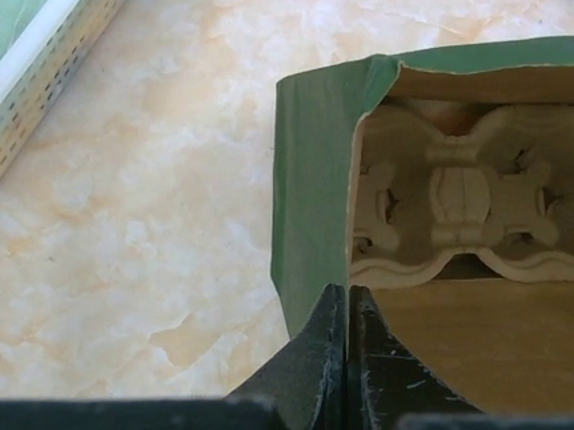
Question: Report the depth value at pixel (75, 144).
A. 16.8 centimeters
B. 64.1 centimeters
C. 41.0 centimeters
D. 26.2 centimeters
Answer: C

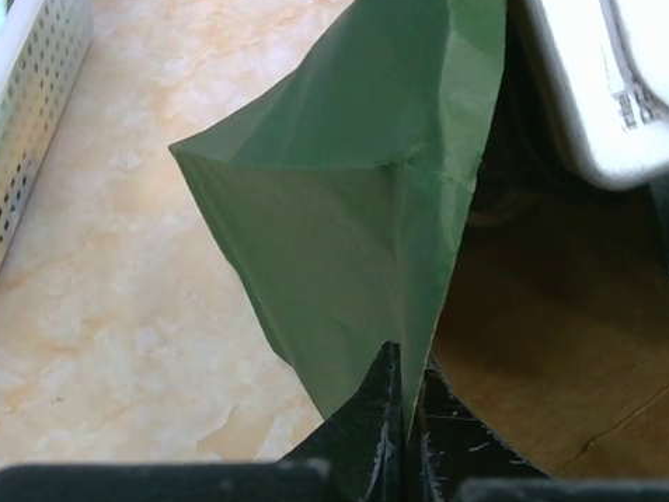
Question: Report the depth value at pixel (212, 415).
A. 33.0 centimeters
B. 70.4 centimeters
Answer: A

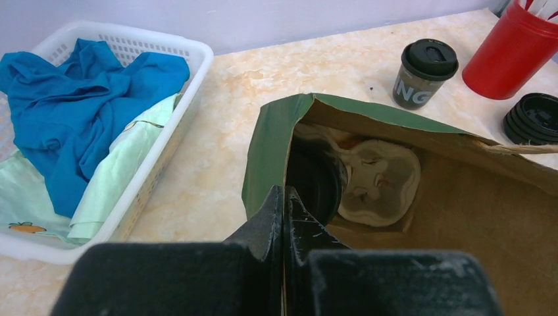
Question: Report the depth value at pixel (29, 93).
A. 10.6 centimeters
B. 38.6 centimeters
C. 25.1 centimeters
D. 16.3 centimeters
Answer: B

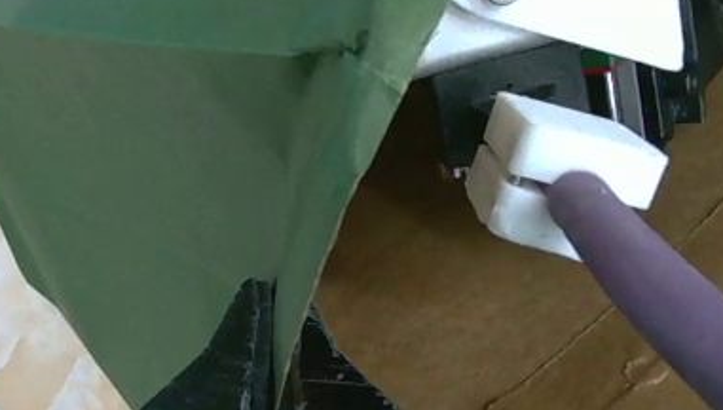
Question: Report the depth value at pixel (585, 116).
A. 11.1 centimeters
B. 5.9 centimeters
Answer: A

